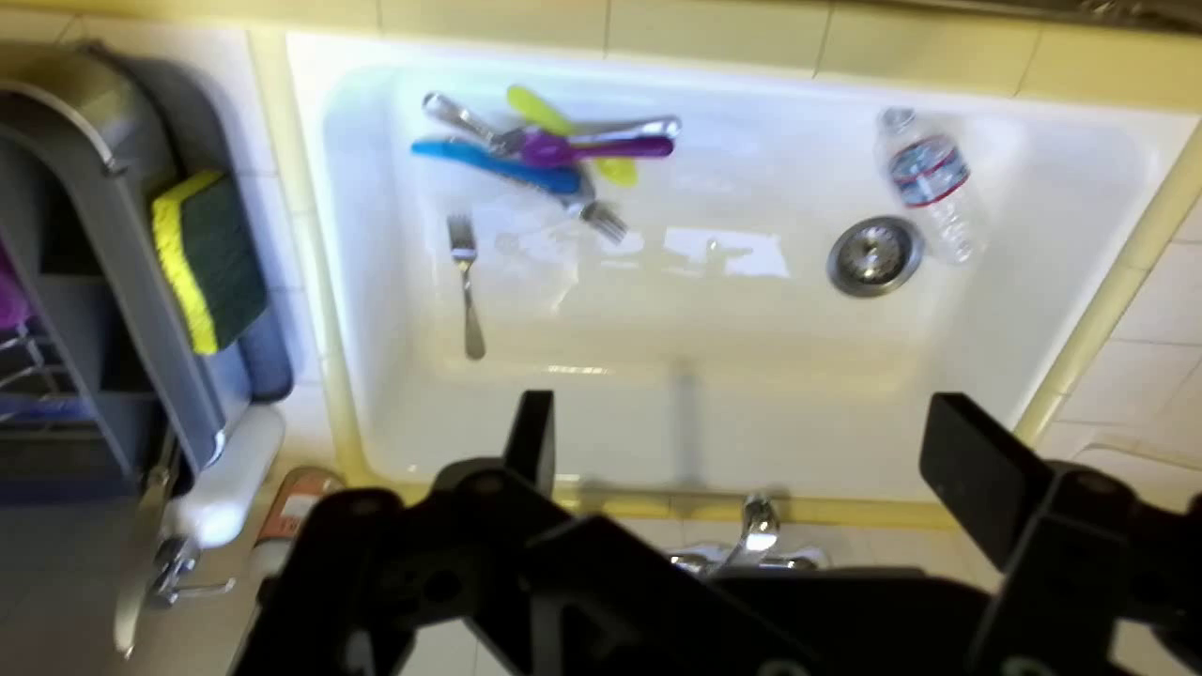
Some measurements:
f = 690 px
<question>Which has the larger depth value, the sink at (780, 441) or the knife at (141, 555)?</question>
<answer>the sink</answer>
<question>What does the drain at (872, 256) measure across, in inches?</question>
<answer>4 in</answer>
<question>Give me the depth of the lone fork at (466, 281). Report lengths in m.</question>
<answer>0.80 m</answer>
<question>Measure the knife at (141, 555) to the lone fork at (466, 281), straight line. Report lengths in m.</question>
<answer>0.41 m</answer>
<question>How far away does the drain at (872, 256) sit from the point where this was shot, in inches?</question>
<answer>32 in</answer>
